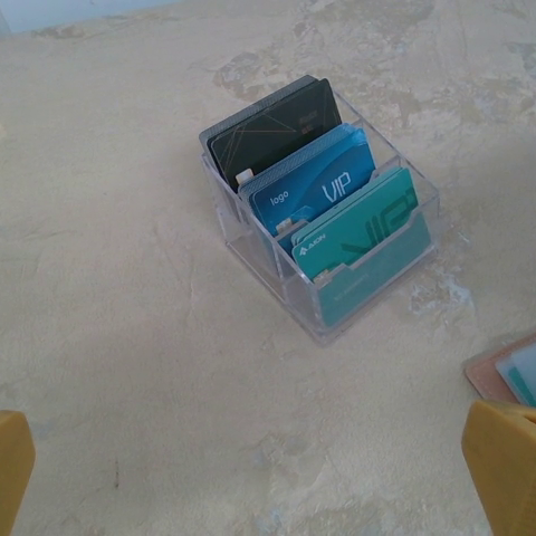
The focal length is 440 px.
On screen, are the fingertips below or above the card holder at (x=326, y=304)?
Below.
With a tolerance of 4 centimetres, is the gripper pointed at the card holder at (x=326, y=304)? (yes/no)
No.
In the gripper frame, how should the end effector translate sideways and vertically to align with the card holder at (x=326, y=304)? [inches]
1.8 inches to the right; 2.1 inches down.
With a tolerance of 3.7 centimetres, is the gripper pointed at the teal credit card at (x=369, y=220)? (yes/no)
No.
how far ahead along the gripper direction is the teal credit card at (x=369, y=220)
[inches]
Around 6.7 inches.
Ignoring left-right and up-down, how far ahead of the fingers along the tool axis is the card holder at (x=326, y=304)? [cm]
Around 14.0 centimetres.
